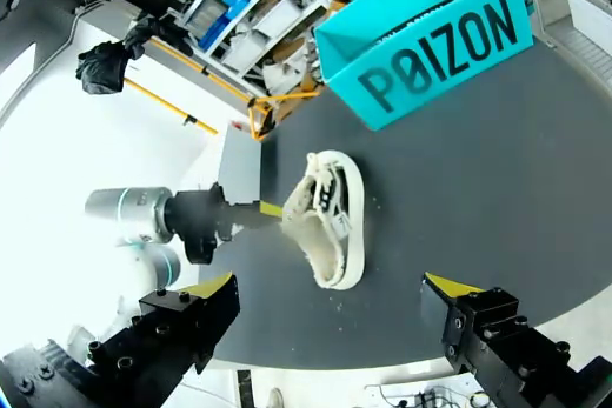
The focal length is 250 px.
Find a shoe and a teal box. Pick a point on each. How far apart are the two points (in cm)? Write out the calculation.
Shoe: pixel (323, 212), depth ≈ 36.8 cm
Teal box: pixel (445, 19), depth ≈ 28.1 cm
Difference across the image ≈ 34.7 cm
Depth difference = 36.8 - 28.1 = 8.7 cm
Straight-line distance = √(difference across the image² + depth difference²) = √(34.7² + 8.7²) = 35.8 cm
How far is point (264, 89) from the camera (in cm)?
261.3
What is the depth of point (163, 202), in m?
0.324
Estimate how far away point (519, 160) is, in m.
0.277
